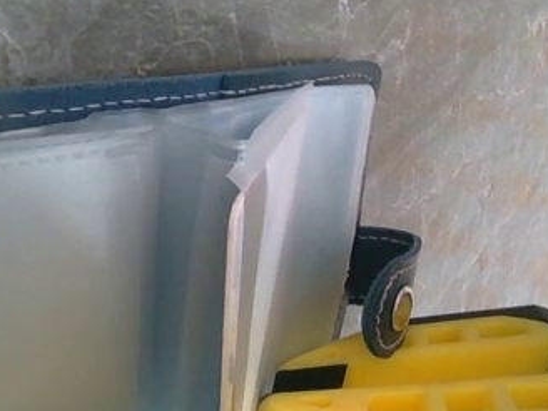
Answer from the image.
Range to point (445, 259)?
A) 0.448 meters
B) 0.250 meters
B
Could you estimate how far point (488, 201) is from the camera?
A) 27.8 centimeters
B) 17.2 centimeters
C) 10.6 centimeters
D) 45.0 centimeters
A
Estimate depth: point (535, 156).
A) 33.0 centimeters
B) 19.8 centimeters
A
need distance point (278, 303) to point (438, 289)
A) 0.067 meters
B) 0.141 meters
B
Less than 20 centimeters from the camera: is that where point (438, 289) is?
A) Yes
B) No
B
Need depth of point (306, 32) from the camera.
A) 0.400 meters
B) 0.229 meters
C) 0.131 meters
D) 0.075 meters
C
